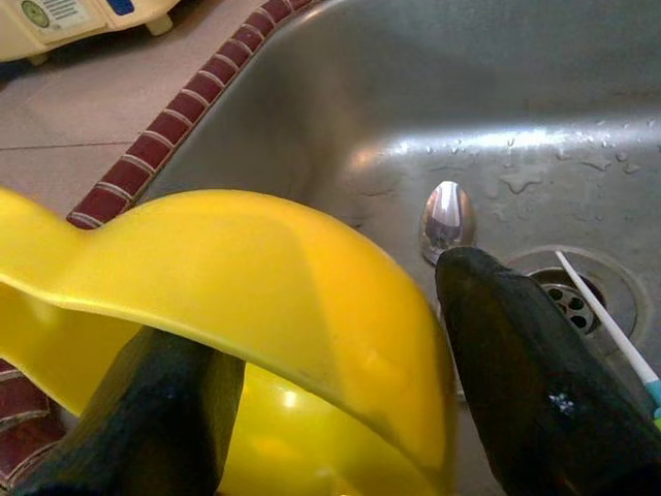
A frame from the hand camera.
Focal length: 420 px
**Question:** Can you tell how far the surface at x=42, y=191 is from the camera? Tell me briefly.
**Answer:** About 230 millimeters from the camera.

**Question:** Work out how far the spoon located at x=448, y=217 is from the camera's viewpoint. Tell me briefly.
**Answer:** Depth: 290 millimeters.

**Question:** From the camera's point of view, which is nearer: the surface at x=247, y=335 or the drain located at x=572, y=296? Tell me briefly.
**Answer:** The surface at x=247, y=335 is closest.

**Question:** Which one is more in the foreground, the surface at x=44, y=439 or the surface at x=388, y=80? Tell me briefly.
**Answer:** The surface at x=44, y=439.

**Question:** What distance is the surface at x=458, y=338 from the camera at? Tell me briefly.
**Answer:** Roughly 83 millimeters from the viewpoint.

